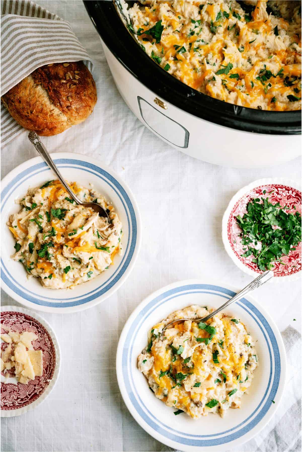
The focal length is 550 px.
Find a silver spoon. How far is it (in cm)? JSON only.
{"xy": [233, 299], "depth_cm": 71.4}
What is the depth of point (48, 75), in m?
0.715
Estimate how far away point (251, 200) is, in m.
0.765
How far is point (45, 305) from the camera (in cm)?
71.5
